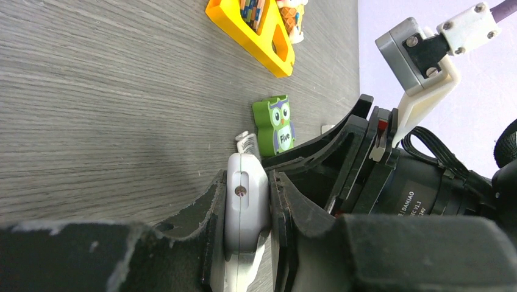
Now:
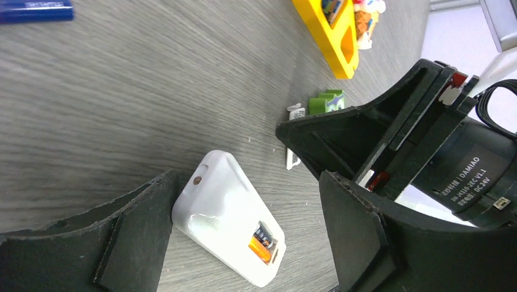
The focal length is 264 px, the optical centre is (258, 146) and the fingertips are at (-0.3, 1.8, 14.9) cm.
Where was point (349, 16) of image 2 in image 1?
[275, 14]
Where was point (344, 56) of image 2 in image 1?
[278, 55]
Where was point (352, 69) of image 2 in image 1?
[289, 65]
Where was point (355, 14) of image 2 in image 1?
[280, 11]
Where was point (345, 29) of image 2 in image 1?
[273, 29]
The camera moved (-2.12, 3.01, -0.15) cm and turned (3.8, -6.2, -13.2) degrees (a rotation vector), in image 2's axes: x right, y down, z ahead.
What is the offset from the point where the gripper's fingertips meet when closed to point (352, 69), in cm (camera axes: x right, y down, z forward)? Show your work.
Same point in image 1: (289, 65)
Lens distortion: small
Without the rotation = (289, 65) rotated by (-3.8, 6.2, 13.2) degrees = (333, 95)
Parallax in y = 95 - 69 = 26 px
Pixels from centre = 95 - 146 = -51 px
Depth = (focal length * move down - pixels from centre * move ahead) / parallax = (264 * 3.01 - (-51) * (-0.15)) / 26 = (794.64 - 7.65) / 26 = 786.99 / 26 = 30.3 cm
Right of the camera = (x - centre x) * depth / focal length = (352 - 258) * 30.3 / 264 = 10.8 cm
Down from the camera = (y - centre y) * depth / focal length = (69 - 146) * 30.3 / 264 = -8.8 cm
From the fingertips = (right, down, depth) - fingertips = (10.8, -8.8, 30.3) - (-0.3, 1.8, 14.9) = (11.1, -10.6, 15.4) cm
Between the fingers? no
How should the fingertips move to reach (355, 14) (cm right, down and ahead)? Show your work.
Same point in image 1: (280, 11)
Lens distortion: small
Without the rotation = (280, 11) rotated by (-3.8, 6.2, 13.2) degrees = (336, 41)
Parallax in y = 41 - 14 = 27 px
Pixels from centre = 41 - 146 = -105 px
Depth = (focal length * move down - pixels from centre * move ahead) / parallax = (264 * 3.01 - (-105) * (-0.15)) / 27 = (794.64 - 15.75) / 27 = 778.89 / 27 = 28.8 cm
Right of the camera ≈ 10.7 cm
Down from the camera ≈ -14.5 cm
From the fingertips = (right, down, depth) - fingertips = (10.7, -14.5, 28.8) - (-0.3, 1.8, 14.9) = (11.0, -16.3, 13.9) cm
Between the fingers? no
